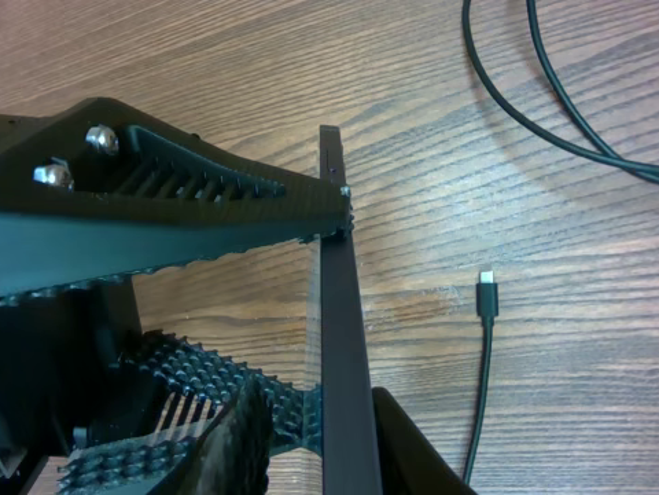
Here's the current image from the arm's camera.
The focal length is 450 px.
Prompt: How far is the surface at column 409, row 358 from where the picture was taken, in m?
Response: 0.283 m or so.

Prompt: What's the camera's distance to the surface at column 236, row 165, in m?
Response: Estimated at 0.108 m.

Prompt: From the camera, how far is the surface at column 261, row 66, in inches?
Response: 13.1 in.

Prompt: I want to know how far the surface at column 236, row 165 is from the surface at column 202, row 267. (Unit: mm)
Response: Somewhere around 236 mm.

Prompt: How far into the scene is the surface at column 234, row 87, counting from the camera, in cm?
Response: It's about 33.7 cm away.

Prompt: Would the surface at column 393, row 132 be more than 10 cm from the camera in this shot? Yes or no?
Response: yes

